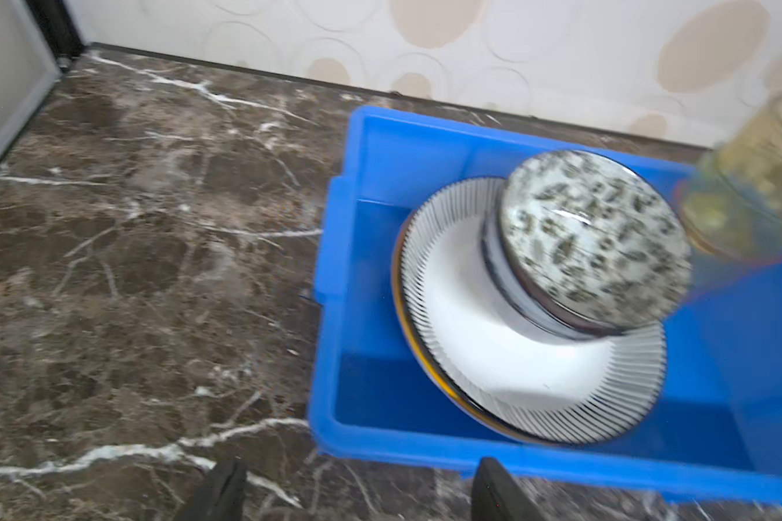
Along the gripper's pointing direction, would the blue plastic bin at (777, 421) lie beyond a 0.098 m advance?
Yes.
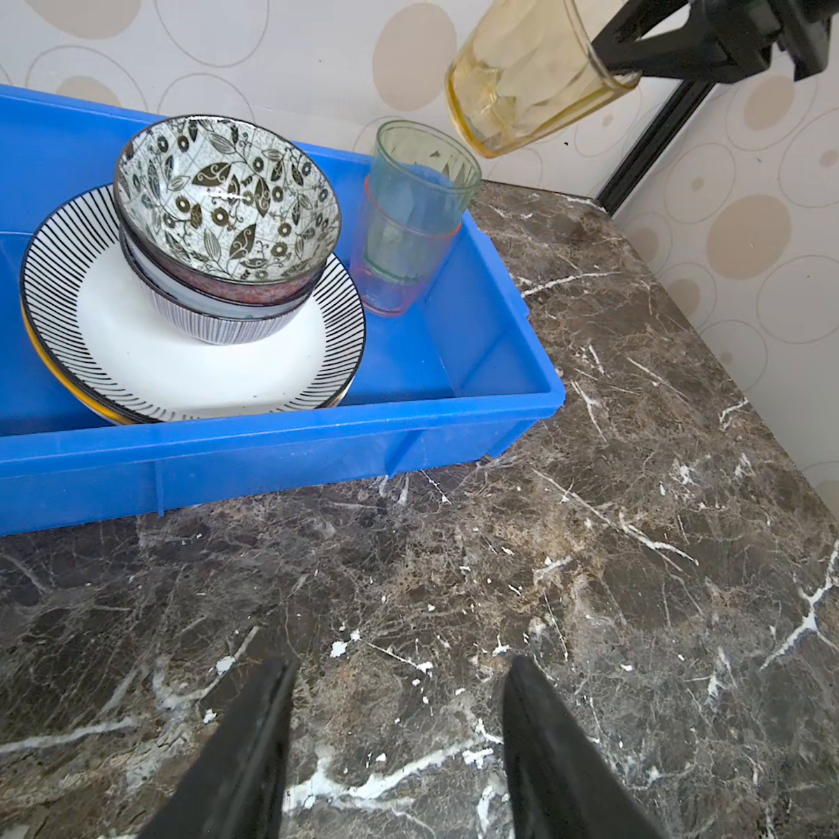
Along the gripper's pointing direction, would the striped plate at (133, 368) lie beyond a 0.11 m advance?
Yes.
